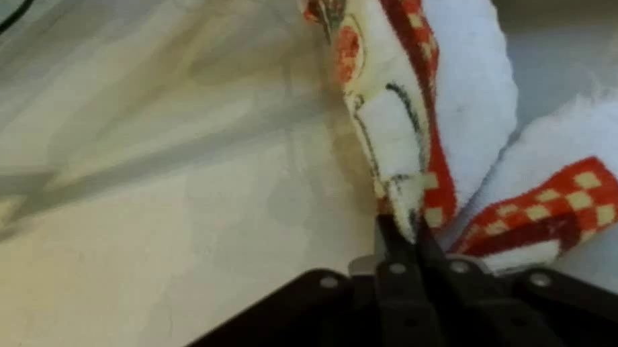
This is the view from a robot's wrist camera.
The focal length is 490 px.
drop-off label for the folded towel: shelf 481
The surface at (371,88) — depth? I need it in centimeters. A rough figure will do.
16 centimetres
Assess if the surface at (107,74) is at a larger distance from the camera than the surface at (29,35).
no
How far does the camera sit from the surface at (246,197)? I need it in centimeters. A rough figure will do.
30 centimetres
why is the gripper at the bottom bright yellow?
it isn't yellow, the gripper is black.
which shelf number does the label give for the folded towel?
the label says shelf 481.
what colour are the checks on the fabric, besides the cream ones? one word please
red
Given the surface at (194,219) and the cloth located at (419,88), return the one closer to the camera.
the cloth located at (419,88)
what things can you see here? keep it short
a patterned cloth, a black gripper, a pale surface
